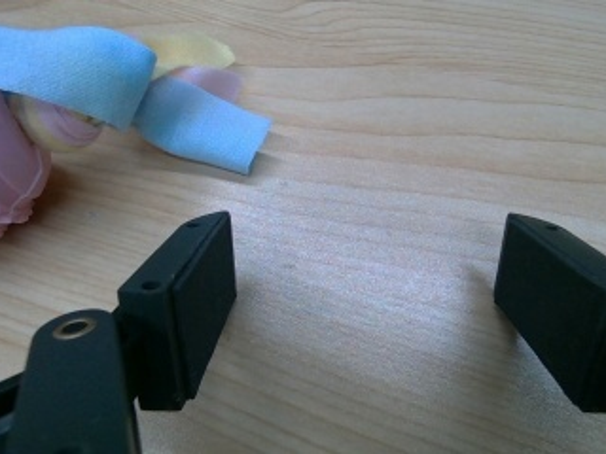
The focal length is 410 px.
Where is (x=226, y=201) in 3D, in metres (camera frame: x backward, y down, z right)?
(-0.119, -0.007, -0.021)

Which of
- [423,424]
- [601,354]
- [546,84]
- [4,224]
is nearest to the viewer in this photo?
[601,354]

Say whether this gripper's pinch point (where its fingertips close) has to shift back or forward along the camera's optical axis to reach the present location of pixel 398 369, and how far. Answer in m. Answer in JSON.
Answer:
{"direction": "back", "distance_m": 0.018}

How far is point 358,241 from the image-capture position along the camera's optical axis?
11.0 centimetres

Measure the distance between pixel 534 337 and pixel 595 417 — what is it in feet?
0.10

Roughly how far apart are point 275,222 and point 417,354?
0.05 metres

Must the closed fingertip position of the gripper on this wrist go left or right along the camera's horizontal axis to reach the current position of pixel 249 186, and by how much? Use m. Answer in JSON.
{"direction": "left", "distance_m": 0.032}

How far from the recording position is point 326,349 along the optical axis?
97 millimetres

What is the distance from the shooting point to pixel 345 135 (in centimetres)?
12.8

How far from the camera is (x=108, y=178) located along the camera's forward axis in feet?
0.41

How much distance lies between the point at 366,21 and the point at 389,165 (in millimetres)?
68

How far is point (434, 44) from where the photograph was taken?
0.479 ft

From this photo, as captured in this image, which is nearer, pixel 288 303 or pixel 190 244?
pixel 190 244

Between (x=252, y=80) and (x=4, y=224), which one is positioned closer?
(x=4, y=224)

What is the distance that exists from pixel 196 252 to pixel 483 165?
8.9cm

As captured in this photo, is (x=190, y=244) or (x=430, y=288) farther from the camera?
(x=430, y=288)

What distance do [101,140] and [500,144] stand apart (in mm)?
124

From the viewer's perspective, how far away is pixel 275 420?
90 mm

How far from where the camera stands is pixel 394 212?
113 millimetres

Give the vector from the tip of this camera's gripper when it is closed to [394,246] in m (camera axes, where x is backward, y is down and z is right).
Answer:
(0.003, -0.001, 0.008)

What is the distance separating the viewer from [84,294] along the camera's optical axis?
0.11 meters

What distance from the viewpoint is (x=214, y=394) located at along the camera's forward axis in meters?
0.09

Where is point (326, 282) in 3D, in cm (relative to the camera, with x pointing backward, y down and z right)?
(-10.5, 1.4, 0.6)

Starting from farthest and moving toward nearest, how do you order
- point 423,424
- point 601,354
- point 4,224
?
point 4,224
point 423,424
point 601,354

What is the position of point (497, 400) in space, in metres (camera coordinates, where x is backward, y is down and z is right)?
(-0.089, 0.039, 0.043)

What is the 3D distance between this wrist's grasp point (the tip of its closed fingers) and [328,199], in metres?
0.02

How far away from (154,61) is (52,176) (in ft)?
0.17
